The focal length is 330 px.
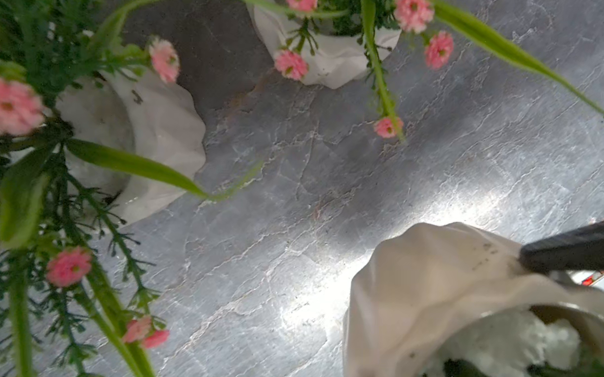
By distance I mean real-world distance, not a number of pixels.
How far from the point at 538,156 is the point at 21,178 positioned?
304mm

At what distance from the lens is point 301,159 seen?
0.244 metres

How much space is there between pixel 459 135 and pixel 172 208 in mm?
212

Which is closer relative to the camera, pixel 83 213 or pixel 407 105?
pixel 83 213

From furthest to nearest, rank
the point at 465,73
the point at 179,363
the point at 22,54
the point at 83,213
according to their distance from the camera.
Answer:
the point at 179,363 > the point at 465,73 > the point at 83,213 > the point at 22,54

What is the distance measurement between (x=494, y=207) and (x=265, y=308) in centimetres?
19.7

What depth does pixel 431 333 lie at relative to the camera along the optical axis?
0.229ft

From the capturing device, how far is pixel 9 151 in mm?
126

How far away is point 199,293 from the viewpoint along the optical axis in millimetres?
254

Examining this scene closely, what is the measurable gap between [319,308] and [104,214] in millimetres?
160

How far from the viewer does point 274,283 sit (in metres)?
0.253

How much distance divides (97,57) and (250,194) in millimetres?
140

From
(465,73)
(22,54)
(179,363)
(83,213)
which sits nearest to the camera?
(22,54)

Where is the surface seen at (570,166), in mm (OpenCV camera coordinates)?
(227, -19, 245)

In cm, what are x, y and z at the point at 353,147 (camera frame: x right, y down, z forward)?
(3.9, -2.8, 24.3)

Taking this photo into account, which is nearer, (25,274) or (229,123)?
(25,274)

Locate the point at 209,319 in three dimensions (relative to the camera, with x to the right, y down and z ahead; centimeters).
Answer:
(-6.5, 9.1, 25.6)

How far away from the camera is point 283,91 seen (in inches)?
9.40

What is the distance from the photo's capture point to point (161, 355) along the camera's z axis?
0.259m

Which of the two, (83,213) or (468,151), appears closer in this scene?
(83,213)

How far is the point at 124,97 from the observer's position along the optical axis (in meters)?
0.161

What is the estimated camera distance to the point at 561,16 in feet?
0.765
